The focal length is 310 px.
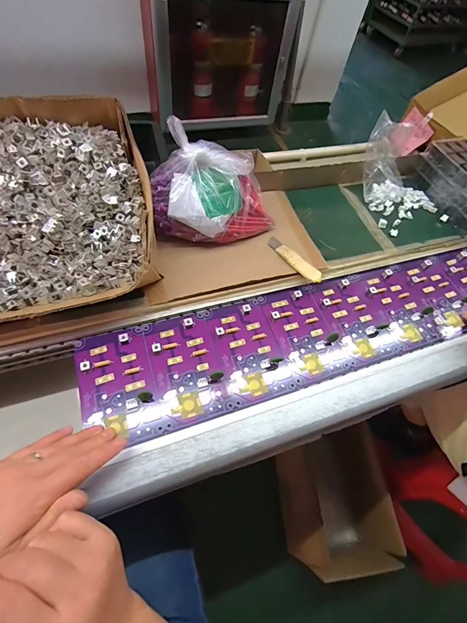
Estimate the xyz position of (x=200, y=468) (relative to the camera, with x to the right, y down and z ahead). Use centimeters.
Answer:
(-3.5, 16.3, 32.0)

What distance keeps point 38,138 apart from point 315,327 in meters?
0.446

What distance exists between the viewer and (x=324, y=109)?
2.309 meters

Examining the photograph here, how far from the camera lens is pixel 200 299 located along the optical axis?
1.405 feet

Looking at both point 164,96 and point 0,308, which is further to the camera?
point 164,96

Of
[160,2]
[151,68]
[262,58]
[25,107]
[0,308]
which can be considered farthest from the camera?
[262,58]

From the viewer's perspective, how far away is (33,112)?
1.327 feet

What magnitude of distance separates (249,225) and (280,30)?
65.72 inches

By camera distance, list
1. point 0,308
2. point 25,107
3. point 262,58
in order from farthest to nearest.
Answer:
point 262,58 → point 25,107 → point 0,308

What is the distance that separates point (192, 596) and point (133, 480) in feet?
0.884

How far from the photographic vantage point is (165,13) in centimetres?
132.2

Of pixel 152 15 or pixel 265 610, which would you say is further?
pixel 152 15

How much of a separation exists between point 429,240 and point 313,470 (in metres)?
0.863

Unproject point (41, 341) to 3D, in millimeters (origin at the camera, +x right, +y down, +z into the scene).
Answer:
(-238, 37, 380)

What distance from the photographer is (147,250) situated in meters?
0.373

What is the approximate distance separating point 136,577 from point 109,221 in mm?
469

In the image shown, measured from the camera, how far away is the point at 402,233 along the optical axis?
1.788 ft

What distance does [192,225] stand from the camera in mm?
439

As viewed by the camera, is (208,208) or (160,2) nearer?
(208,208)

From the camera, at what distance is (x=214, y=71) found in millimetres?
1676

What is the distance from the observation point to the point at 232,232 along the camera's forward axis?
466 millimetres

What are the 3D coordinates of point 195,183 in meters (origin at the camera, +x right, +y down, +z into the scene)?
(-0.052, -0.176, 0.423)

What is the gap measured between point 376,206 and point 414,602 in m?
1.046
